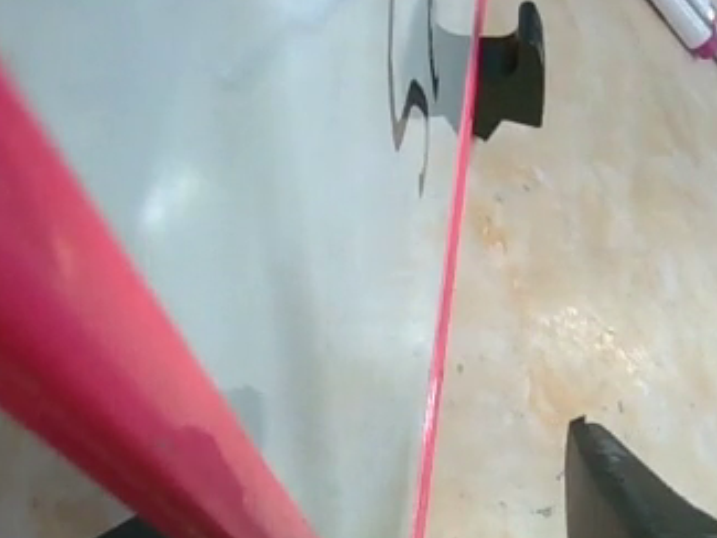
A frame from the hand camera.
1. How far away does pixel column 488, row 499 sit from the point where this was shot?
212 millimeters.
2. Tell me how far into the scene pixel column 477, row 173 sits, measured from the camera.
246 millimeters.
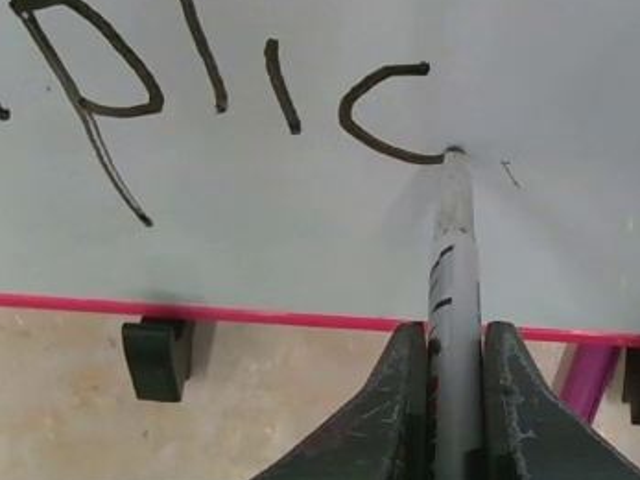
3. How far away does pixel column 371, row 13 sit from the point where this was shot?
159 millimeters.
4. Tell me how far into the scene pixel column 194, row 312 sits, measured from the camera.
245 millimeters.
